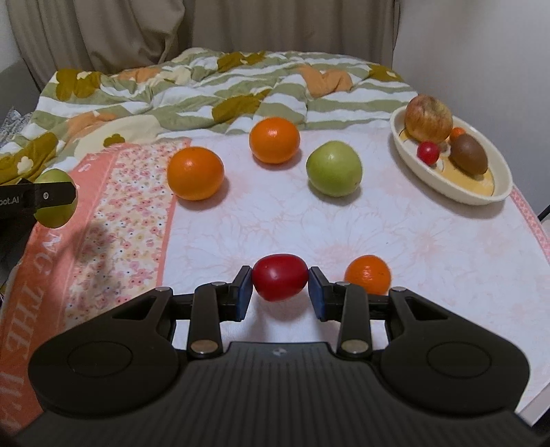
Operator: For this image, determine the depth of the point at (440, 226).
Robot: Roughly 235 mm.
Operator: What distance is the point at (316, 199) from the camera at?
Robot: Roughly 257 mm.
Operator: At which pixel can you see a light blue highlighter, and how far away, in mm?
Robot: I'd need a view that shows the light blue highlighter, and this one doesn't.
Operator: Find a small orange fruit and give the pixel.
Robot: (458, 132)
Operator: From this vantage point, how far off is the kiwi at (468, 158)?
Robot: Roughly 263 mm.
